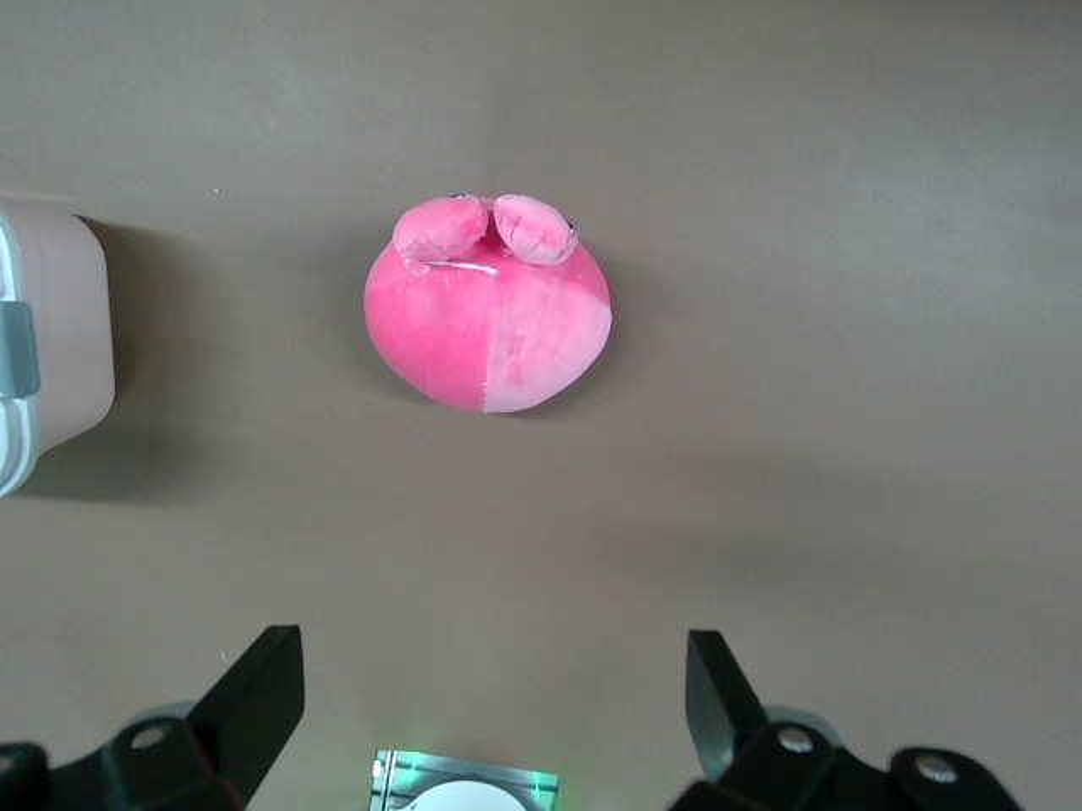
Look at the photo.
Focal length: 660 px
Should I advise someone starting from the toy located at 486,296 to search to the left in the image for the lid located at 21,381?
yes

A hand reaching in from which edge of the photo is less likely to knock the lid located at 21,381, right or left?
right

